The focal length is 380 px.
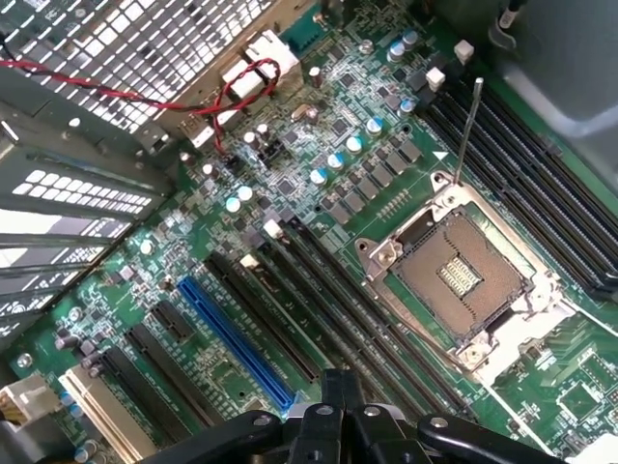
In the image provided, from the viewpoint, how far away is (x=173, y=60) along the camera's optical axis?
16.5 cm

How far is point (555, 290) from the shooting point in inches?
7.91

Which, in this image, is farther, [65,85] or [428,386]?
[428,386]

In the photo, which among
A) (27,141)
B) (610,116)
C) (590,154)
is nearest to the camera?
(27,141)

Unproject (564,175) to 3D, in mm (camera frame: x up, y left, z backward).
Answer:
(33, -137, -201)

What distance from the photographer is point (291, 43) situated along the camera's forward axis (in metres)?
0.211

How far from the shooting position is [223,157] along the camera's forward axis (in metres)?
0.200

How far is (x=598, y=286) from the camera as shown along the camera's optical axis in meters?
0.197

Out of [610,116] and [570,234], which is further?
[570,234]

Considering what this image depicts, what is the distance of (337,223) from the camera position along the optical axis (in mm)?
215

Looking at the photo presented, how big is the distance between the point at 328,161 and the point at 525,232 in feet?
0.378

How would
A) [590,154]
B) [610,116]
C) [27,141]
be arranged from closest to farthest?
[27,141] → [610,116] → [590,154]

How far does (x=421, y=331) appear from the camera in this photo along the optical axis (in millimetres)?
209

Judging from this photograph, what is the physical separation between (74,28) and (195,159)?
0.341 feet

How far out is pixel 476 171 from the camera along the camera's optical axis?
20.5 cm

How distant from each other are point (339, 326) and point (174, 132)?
139mm

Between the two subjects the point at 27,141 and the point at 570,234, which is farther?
the point at 570,234

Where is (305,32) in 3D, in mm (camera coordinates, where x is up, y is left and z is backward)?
(114, 1, -211)

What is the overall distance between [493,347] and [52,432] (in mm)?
254

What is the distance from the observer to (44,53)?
0.391ft

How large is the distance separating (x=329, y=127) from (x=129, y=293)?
0.497 feet

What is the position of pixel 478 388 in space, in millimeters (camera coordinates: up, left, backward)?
(-83, -93, -206)

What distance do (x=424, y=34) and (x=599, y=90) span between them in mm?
93
